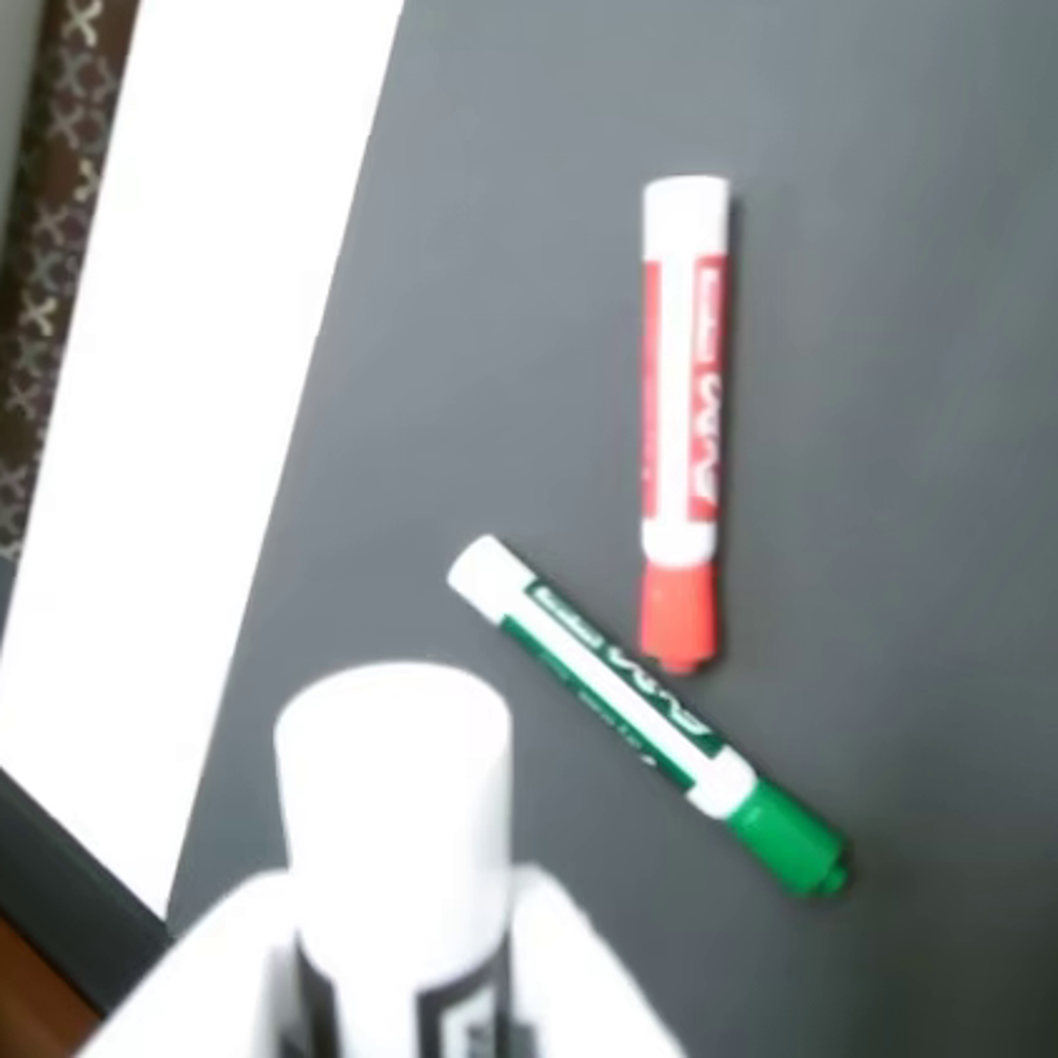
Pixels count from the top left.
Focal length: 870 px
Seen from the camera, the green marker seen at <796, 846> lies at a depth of 22.0cm.
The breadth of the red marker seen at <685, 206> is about 1.8cm.
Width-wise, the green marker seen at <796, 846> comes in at 1.7cm.
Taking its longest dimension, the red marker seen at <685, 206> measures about 13.0cm.
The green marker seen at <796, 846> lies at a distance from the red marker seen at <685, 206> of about 16.3cm.
